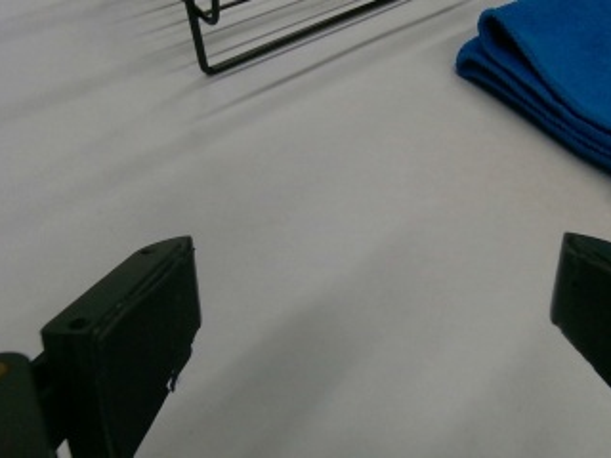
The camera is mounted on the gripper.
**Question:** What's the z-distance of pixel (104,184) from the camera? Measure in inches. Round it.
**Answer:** 7

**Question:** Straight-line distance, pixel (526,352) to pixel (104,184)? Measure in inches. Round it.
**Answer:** 7

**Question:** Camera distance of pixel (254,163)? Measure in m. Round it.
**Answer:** 0.19

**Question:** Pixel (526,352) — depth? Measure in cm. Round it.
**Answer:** 15

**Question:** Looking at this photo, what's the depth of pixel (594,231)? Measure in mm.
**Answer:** 177

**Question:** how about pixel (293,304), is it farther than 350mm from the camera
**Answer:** nope

